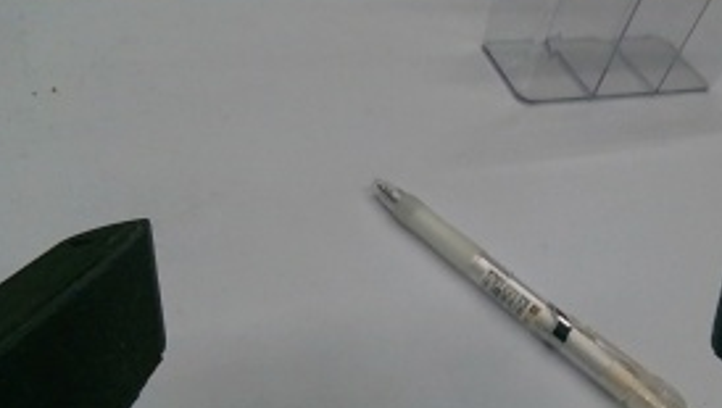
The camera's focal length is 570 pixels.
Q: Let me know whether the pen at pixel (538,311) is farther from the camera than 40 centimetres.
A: nope
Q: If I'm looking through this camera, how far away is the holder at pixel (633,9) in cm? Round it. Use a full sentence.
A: The image puts the holder at pixel (633,9) at a depth of 27 centimetres.
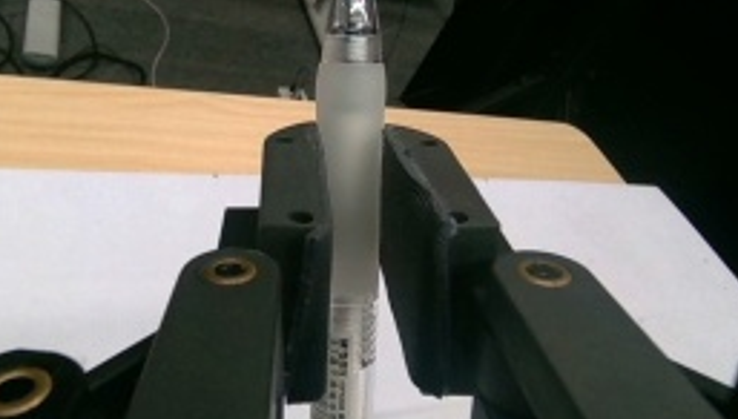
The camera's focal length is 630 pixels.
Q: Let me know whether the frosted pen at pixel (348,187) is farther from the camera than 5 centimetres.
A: yep
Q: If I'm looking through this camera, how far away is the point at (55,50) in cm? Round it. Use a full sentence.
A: The image puts the point at (55,50) at a depth of 123 centimetres.
